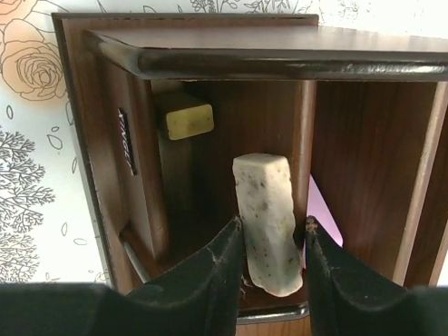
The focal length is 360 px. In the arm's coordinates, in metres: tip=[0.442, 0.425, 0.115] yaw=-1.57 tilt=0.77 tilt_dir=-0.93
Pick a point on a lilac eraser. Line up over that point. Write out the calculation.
Lilac eraser: pixel (317, 200)
Going straight down, the gripper lands at: (230, 191)
Offset right in the image ≈ 0.028 m
Offset up in the image ≈ 0.000 m
Image right, in the arm's axes = (cos(yaw), sin(yaw)) = (cos(-1.57), sin(-1.57)) = (0.001, -1.000)
Image up, in the arm's axes = (-sin(yaw), cos(yaw)) = (1.000, 0.001)
Move = offset right × image right + offset up × image up = 0.028 × (0.001, -1.000) + 0.000 × (1.000, 0.001) = (0.000, -0.028) m
Target = tip + move = (0.442, 0.425) + (0.000, -0.028) = (0.442, 0.397) m
Length of the move = √(0.000² + (-0.028)²) = 0.028 m
Already lined up (within 0.02 m)? 0.028 ≥ 0.02, so no
